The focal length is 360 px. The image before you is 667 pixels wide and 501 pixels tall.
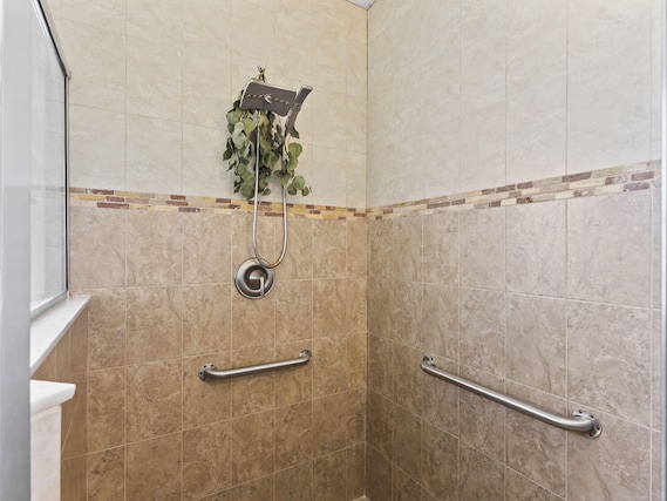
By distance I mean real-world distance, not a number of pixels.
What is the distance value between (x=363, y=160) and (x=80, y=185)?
1163mm

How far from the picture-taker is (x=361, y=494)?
1759 millimetres

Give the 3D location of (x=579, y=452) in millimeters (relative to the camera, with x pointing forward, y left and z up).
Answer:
(930, -635, -520)

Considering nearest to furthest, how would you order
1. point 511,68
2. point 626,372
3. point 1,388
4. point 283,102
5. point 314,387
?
1. point 1,388
2. point 626,372
3. point 511,68
4. point 283,102
5. point 314,387

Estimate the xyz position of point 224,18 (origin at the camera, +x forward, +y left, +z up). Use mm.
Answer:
(1446, 434, 925)

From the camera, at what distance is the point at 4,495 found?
364 millimetres

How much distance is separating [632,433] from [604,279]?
0.36 meters

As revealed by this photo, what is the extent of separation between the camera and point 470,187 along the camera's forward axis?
1236 mm

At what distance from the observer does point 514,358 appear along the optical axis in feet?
3.56

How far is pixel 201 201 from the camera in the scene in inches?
55.5

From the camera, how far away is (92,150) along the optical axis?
124 cm

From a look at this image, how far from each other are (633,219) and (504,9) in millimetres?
749

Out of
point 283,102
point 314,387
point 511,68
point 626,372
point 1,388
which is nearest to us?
point 1,388

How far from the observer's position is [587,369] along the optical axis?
91 cm

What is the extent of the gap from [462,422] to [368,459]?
0.70 meters

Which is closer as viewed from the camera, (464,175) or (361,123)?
(464,175)

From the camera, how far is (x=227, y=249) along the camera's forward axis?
145 centimetres

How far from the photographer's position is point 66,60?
1190mm

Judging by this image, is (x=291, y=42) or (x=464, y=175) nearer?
(x=464, y=175)

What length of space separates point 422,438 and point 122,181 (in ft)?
4.85

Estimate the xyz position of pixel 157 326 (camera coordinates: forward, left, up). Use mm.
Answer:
(1339, 648, -280)

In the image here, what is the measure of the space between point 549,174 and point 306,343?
3.74 feet

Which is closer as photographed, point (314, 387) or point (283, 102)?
point (283, 102)
